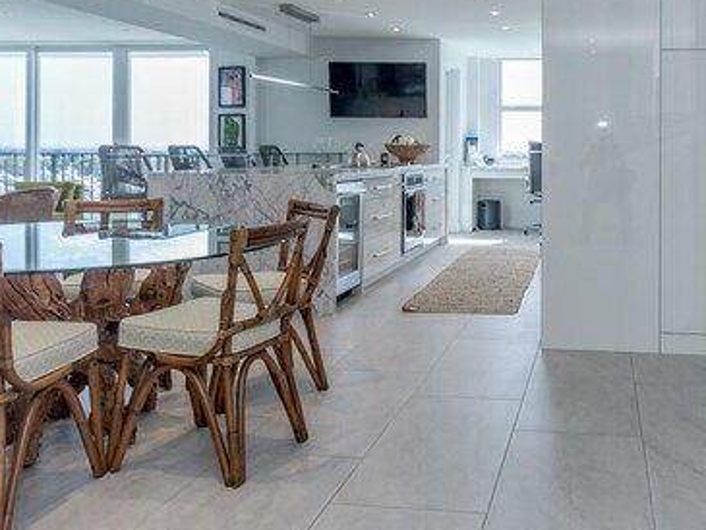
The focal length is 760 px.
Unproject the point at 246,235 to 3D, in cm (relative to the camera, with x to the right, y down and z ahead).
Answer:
(-33, -9, 244)

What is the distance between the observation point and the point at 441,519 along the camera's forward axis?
223cm

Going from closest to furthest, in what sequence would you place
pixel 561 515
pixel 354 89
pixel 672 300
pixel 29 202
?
1. pixel 561 515
2. pixel 672 300
3. pixel 29 202
4. pixel 354 89

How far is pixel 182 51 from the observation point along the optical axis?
33.9ft

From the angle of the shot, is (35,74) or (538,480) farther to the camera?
(35,74)

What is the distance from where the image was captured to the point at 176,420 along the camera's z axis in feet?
10.7

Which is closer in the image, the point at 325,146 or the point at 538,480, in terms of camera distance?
the point at 538,480

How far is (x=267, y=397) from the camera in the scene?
3.52m

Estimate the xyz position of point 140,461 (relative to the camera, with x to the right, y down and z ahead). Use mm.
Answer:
(-736, 687, 2806)

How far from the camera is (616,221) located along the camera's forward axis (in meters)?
4.07

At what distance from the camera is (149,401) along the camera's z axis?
3.36m

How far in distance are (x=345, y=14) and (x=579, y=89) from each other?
4404 mm

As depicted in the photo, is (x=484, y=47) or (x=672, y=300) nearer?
(x=672, y=300)

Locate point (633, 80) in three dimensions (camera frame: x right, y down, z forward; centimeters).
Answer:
(153, -101, 399)

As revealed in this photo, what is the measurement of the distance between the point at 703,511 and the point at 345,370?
206 centimetres

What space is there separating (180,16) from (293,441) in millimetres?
5248

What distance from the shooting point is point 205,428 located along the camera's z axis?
3128mm

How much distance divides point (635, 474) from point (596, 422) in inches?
21.0

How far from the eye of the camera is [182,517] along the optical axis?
7.67ft

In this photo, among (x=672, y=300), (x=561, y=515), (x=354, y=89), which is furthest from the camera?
(x=354, y=89)

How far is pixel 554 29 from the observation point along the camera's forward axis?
409cm

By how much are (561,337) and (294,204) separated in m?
1.70

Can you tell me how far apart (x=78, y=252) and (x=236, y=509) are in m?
1.04
